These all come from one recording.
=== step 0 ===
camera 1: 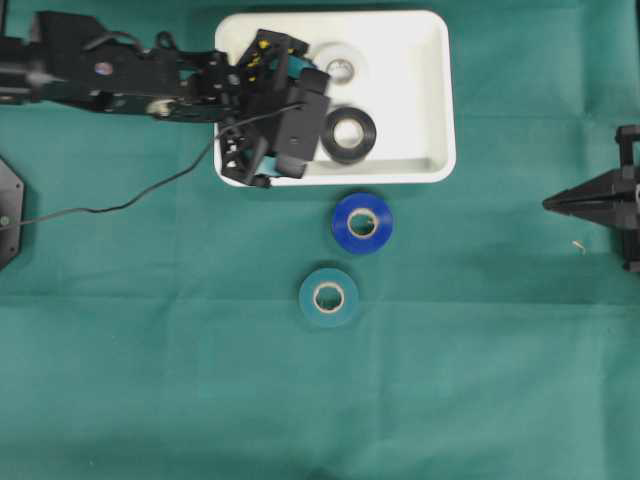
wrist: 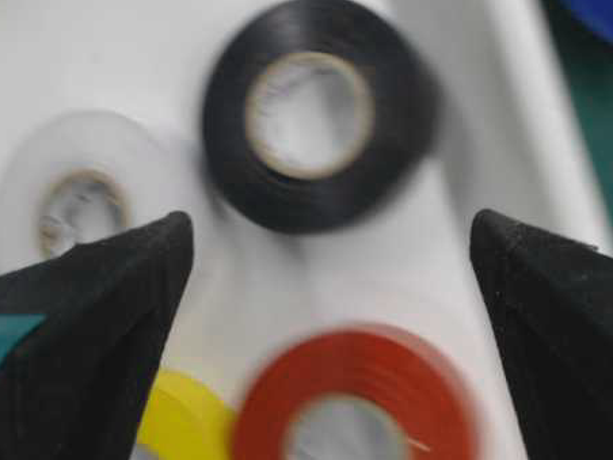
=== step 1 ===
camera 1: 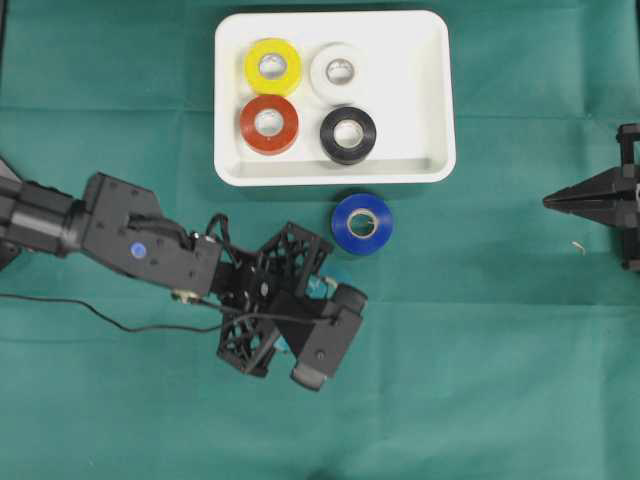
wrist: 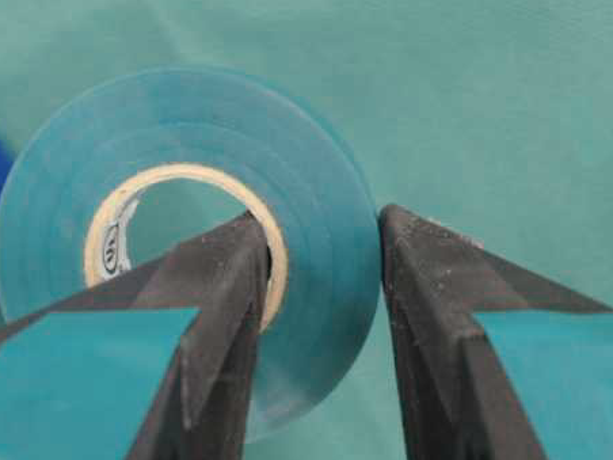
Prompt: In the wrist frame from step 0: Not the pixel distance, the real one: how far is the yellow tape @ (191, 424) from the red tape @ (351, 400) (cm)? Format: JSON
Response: {"result_cm": 5.2}

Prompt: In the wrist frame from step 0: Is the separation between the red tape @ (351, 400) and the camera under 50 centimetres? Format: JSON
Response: {"result": true}

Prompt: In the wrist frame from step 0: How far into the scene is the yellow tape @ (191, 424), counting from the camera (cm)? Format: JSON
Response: {"result_cm": 26.2}

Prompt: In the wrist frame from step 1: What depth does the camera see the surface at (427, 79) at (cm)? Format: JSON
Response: {"result_cm": 22.8}

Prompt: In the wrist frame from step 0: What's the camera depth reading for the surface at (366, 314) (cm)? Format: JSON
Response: {"result_cm": 26.4}

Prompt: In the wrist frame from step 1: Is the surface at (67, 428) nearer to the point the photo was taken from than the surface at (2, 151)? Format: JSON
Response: {"result": true}

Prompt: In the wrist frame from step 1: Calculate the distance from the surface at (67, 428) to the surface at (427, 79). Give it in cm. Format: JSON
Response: {"result_cm": 17.0}

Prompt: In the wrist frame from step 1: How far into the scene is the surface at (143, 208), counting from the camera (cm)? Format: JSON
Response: {"result_cm": 24.0}

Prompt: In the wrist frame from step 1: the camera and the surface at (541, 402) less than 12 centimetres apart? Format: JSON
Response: {"result": true}

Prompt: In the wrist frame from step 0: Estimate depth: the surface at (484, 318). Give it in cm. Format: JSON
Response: {"result_cm": 25.2}

